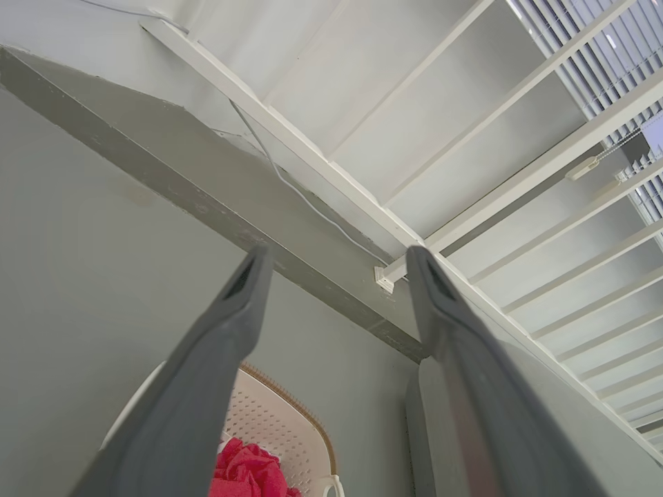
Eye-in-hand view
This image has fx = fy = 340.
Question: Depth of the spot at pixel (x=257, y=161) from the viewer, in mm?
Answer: 955 millimeters

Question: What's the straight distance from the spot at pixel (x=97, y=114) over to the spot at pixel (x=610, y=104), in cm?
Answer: 110.9 centimeters

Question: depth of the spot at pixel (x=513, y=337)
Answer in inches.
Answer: 45.2 inches

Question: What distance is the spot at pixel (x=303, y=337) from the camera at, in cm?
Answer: 76.6 centimeters

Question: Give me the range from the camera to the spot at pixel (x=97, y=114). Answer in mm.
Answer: 627 millimeters

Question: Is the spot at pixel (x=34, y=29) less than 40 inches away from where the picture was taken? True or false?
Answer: True

